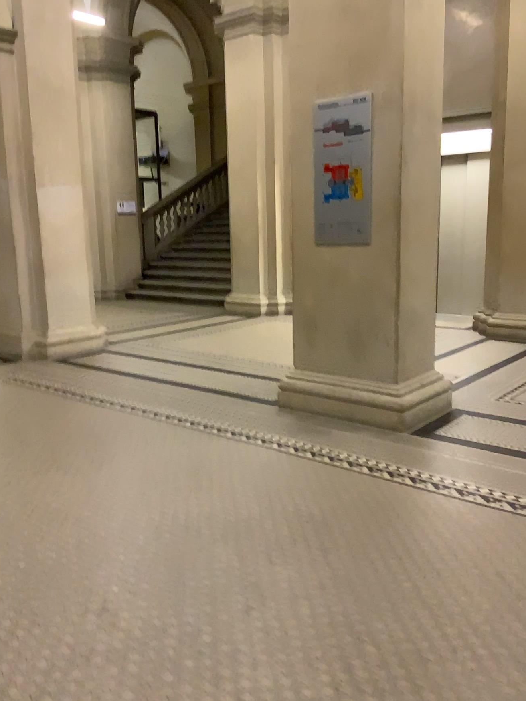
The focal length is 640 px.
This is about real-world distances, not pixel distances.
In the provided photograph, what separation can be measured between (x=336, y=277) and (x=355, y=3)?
166 centimetres

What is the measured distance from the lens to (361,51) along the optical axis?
3.85 m

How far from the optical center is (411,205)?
402cm

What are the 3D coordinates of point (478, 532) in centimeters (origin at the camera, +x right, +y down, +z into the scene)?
(91, 78, 273)

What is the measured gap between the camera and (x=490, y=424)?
4205 millimetres

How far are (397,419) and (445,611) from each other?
202 centimetres

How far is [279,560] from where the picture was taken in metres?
2.56

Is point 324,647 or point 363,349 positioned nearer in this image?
point 324,647

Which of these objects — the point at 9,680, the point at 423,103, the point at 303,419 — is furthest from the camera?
the point at 303,419

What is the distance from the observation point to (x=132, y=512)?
9.95 feet

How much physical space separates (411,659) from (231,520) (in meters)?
1.14

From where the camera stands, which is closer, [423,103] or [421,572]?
[421,572]

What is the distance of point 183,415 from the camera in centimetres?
455

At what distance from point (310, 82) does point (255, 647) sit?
3.44 m

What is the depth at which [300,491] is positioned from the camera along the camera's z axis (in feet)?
10.6

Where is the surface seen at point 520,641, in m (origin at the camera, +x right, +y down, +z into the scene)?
(0.81, 0.91, 2.03)

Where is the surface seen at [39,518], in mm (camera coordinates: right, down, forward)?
(-1045, 782, 3020)

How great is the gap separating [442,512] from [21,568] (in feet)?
5.97

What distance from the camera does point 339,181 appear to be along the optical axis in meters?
4.11

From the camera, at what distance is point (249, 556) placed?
8.50 feet

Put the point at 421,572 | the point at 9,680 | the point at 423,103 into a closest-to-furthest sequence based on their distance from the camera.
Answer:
the point at 9,680
the point at 421,572
the point at 423,103

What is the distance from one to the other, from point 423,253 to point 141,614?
2812 millimetres
